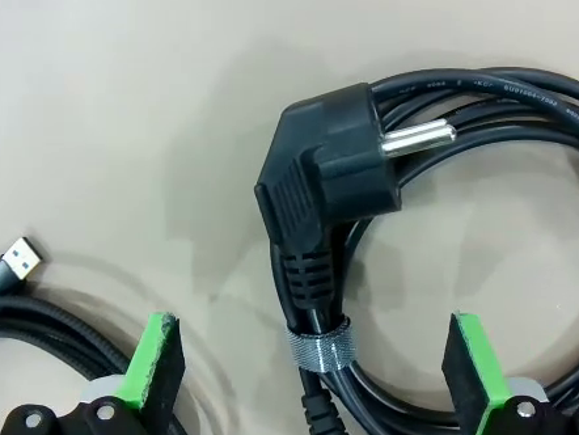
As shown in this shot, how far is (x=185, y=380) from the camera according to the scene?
0.17 metres

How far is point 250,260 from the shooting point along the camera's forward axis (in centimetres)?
16.1

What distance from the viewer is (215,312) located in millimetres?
166

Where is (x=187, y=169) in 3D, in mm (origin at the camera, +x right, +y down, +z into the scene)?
(-34, -16, 154)

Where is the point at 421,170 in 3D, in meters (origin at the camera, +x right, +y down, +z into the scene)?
(0.041, -0.015, 0.145)

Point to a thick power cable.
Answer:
[328,168]

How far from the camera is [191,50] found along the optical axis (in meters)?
0.14

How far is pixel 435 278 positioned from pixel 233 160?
0.263 feet

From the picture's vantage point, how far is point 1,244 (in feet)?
0.54

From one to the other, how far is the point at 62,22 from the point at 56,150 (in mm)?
45

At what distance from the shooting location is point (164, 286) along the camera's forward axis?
164 mm

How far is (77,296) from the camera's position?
16.7 cm

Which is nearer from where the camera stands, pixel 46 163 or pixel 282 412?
pixel 46 163

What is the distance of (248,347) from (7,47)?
14.3 cm

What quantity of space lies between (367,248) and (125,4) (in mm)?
116

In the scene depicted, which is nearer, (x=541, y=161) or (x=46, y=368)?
(x=541, y=161)

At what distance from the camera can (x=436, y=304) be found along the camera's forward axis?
6.39 inches

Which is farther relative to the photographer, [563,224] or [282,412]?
[282,412]
